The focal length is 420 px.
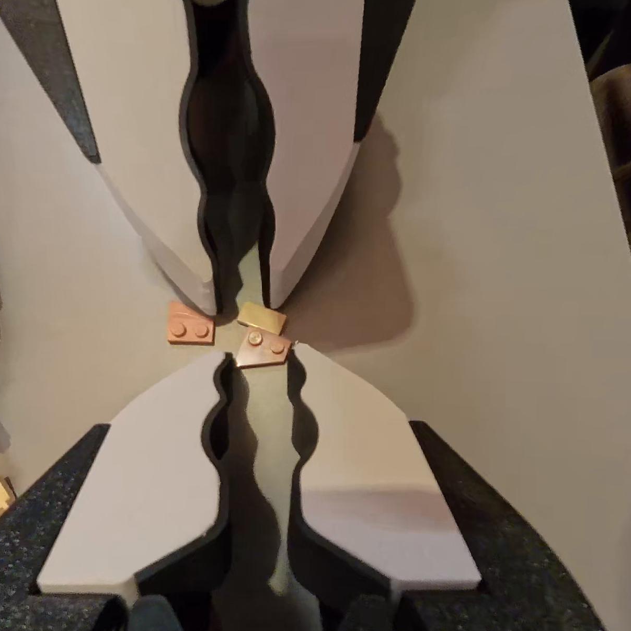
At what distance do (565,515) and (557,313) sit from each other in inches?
2.64

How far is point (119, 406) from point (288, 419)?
5.9cm

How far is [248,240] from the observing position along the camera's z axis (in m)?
0.161

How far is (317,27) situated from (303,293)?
0.074m

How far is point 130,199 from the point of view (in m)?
0.114

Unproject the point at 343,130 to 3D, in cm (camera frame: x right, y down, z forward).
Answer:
(0.6, -4.5, 11.9)

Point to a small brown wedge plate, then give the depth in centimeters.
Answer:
(263,351), 14.6 centimeters

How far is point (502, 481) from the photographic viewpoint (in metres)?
0.138

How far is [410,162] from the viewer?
0.577ft

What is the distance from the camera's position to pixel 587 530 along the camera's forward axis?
13.4 cm

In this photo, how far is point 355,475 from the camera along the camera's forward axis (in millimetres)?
79

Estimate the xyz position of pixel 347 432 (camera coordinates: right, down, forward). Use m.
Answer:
(0.007, 0.027, 0.091)

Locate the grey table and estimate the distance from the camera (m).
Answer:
[494,207], 0.172 m

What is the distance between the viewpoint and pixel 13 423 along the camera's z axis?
131mm

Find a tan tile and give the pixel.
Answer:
(261,316)

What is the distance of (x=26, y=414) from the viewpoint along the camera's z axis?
13.3 cm

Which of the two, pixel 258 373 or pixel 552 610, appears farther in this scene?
pixel 258 373

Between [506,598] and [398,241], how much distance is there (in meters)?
0.124
